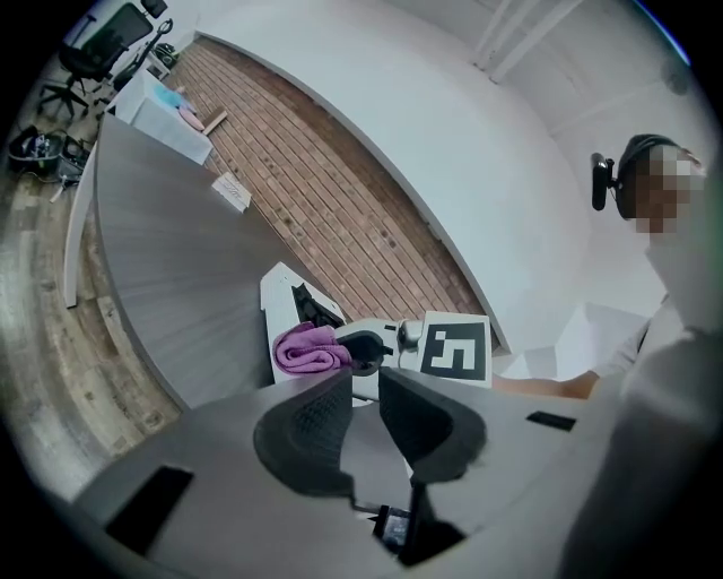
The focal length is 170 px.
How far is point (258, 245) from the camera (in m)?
0.55
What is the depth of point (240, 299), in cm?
30.7
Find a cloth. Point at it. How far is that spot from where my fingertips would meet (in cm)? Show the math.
Where the fingertips would meet: pixel (376, 364), depth ≈ 11.0 cm
Cloth: pixel (308, 347), depth ≈ 17.1 cm
Ahead = object depth - fingertip depth = 17.1 - 11.0 = 6.1 cm
Right of the fingertips ≈ -6.7 cm
Down from the fingertips ≈ 1.2 cm
Distance = √(ahead² + right² + down²) = √(6.1² + (-6.7)² + 1.2²) = 9.1 cm
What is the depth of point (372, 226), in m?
0.89
